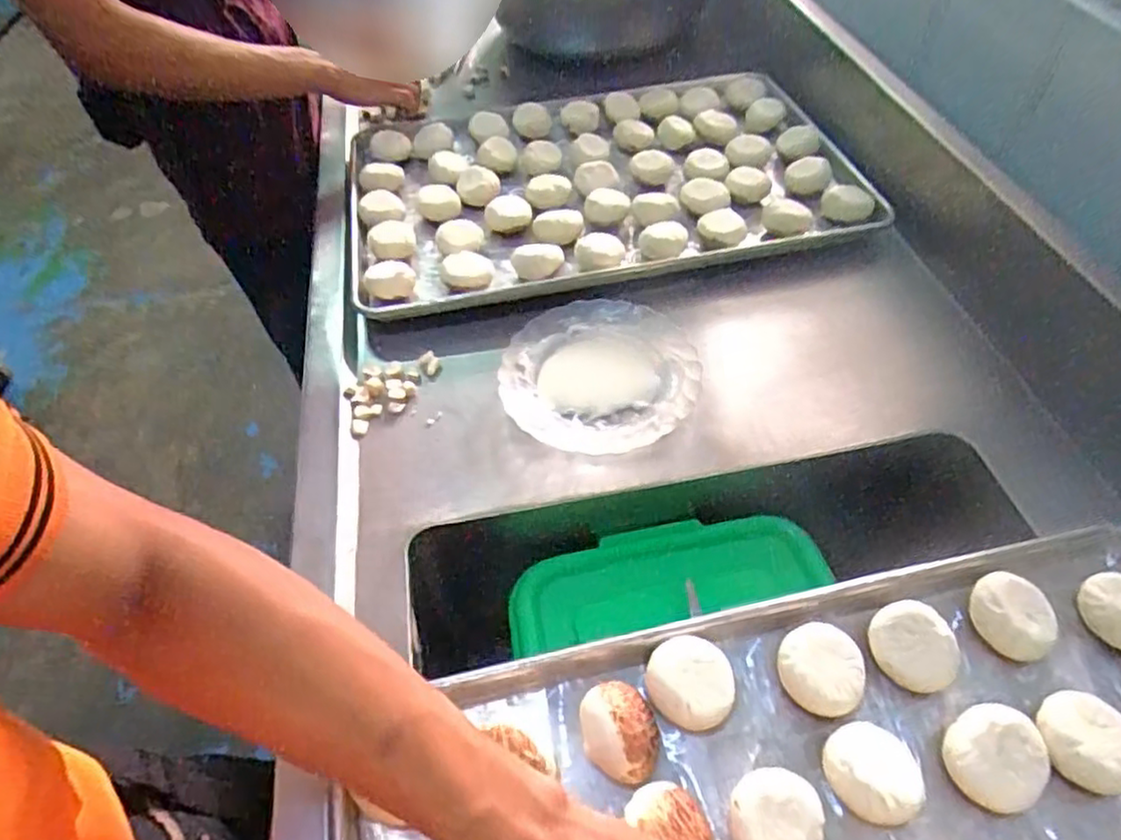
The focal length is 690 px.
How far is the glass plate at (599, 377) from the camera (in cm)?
65.7
